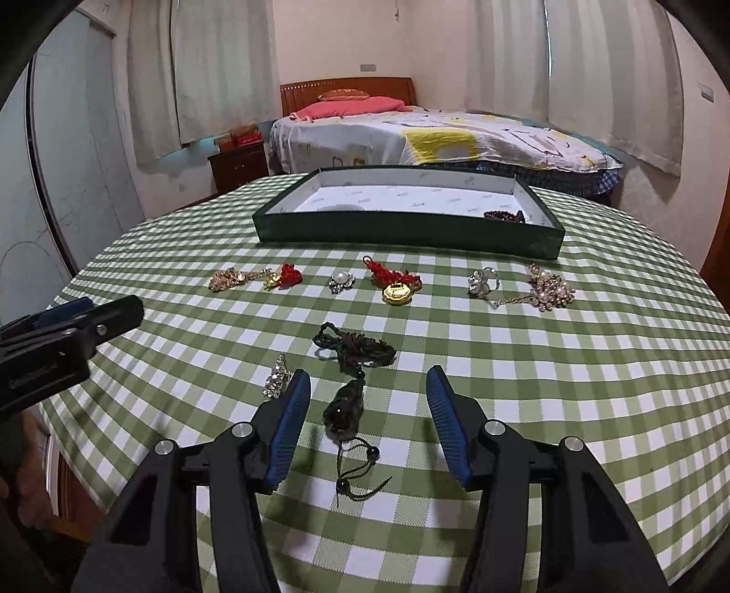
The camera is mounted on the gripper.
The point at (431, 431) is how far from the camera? 13.0 cm
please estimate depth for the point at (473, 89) 159.5 cm
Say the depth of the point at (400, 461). 11.9 cm
